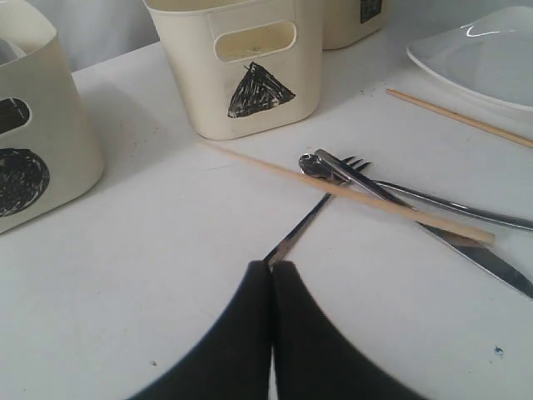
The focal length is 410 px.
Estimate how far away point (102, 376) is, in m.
0.261
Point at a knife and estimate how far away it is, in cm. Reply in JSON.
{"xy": [470, 249], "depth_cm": 30.2}
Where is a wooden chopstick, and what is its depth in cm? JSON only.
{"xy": [439, 222], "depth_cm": 32.5}
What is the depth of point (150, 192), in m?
0.401
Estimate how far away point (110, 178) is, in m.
0.429
